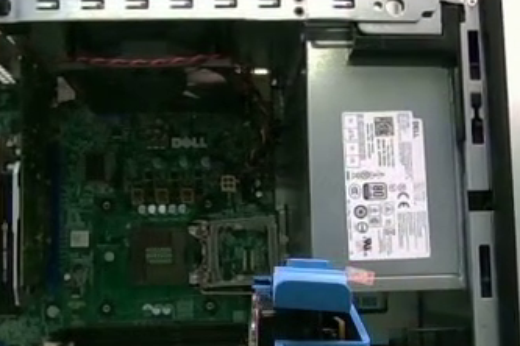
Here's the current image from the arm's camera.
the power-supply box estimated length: 11.9 cm.
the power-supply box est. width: 7.9 cm.
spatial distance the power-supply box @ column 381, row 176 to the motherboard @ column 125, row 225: 21.0 cm.
